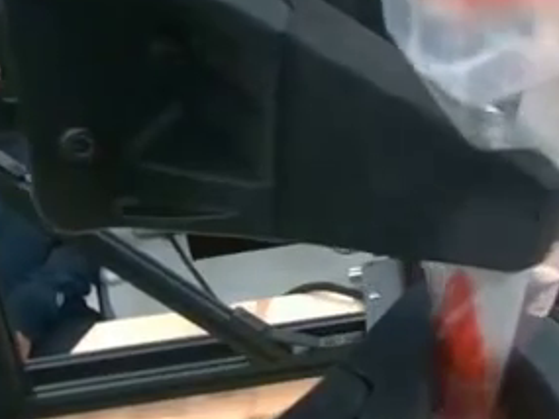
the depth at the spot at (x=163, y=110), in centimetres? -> About 10.0 centimetres from the camera.
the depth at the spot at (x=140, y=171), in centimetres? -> About 10.5 centimetres from the camera.
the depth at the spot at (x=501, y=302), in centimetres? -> About 7.4 centimetres from the camera.
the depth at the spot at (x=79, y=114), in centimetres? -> About 10.0 centimetres from the camera.
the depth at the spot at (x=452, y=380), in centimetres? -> About 8.1 centimetres from the camera.
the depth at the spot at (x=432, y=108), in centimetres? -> About 6.8 centimetres from the camera.
